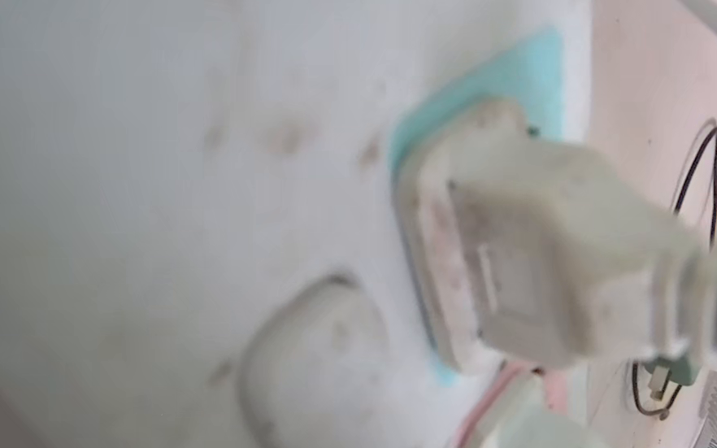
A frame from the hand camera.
point 672,96 camera distance: 201 millimetres
depth of point 489,154: 62 millimetres
measured depth of point 491,110: 62 millimetres
point 403,128 → point 489,154 length: 10 millimetres
